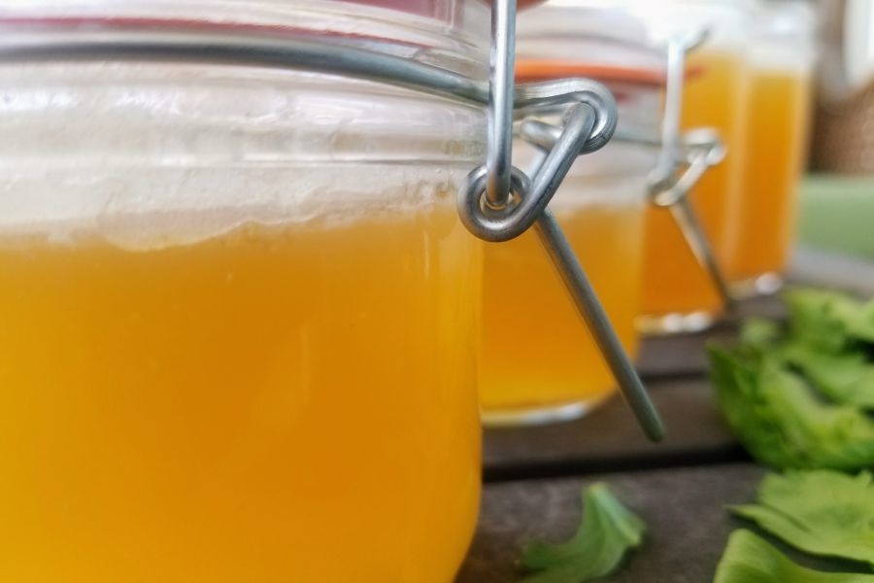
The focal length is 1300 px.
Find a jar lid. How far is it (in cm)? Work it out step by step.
Pixel: (588, 70)
Edge pixels: (516, 68), (663, 78)
Apparent size = sqrt((663 - 516)^2 + (78 - 68)^2) = 147 px
Physical size ≈ 2.8 cm
Distance = focal length * physical size / apparent size = 1300 * 2.8 / 147 = 24.8 cm
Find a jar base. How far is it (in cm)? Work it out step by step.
Pixel: (543, 413)
Edge pixels: (483, 422), (613, 394)
Apparent size = sqrt((613 - 483)^2 + (422 - 394)^2) = 133 px
Physical size ≈ 2.8 cm
Distance = focal length * physical size / apparent size = 1300 * 2.8 / 133 = 27.4 cm
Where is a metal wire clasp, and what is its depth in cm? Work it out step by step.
Pixel: (686, 163)
Edge pixels: (672, 39), (726, 309)
Apparent size = sqrt((726 - 672)^2 + (309 - 39)^2) = 275 px
Physical size ≈ 6.4 cm
Distance = focal length * physical size / apparent size = 1300 * 6.4 / 275 = 30.3 cm
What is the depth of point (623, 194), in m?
0.28
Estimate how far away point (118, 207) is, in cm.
18.3
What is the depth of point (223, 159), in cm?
18.7
